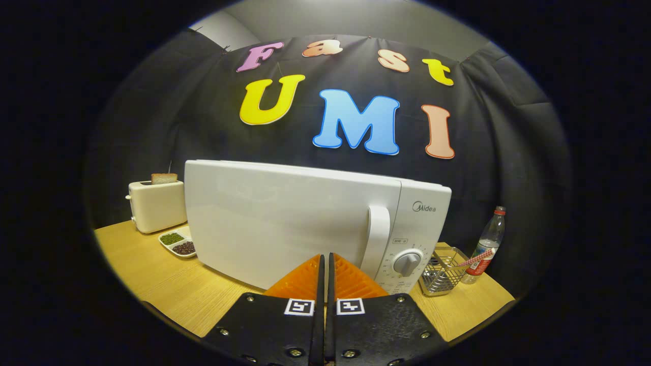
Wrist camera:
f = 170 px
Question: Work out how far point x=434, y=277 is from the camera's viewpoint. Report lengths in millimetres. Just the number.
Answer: 240

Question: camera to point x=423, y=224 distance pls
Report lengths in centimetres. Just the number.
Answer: 16.4

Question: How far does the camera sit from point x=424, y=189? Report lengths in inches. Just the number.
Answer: 6.2

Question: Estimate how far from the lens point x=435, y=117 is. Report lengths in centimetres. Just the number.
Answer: 57.0

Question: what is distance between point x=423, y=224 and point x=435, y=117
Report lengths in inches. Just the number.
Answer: 26.9

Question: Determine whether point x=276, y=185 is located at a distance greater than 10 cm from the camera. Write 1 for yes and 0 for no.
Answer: 1

